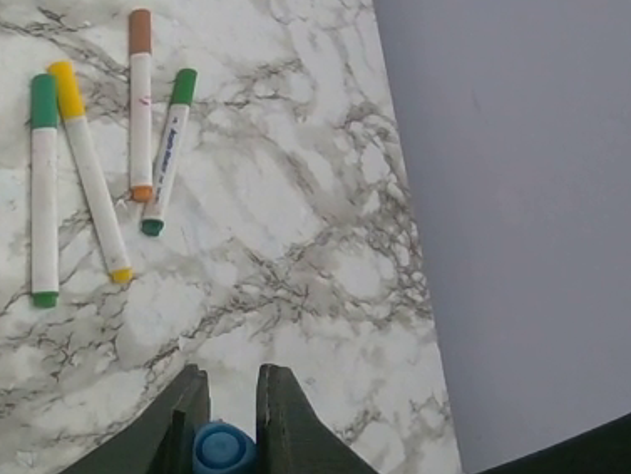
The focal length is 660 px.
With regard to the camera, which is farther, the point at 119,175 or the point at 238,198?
the point at 238,198

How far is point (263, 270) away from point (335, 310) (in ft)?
0.319

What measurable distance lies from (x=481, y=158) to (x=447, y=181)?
0.043 meters

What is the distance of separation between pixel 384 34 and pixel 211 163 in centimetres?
38.3

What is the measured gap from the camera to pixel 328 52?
62.8cm

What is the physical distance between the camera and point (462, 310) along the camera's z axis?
0.730 m

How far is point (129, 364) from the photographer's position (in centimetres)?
35.8

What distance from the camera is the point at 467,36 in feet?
2.376

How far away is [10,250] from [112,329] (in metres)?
0.072

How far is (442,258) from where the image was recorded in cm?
74.0

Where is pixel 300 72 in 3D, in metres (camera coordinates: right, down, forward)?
(-0.014, -0.139, 0.577)

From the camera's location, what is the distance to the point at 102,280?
35.5 centimetres

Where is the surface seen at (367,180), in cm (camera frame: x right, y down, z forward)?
(4.9, -5.3, 64.5)

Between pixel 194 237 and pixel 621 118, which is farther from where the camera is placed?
pixel 621 118

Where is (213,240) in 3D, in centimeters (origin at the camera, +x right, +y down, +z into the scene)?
(-6.9, 0.3, 44.0)

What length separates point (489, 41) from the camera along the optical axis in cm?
71.1

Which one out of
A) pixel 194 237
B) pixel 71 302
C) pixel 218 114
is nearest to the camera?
pixel 71 302

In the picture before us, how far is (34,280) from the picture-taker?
31.5 centimetres

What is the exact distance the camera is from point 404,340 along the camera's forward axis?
644 mm

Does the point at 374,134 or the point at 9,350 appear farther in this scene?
the point at 374,134

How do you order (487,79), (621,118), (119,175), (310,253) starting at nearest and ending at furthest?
(119,175), (310,253), (621,118), (487,79)

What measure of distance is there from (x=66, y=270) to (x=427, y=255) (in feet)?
1.595

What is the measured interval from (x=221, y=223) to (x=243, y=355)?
9.2cm
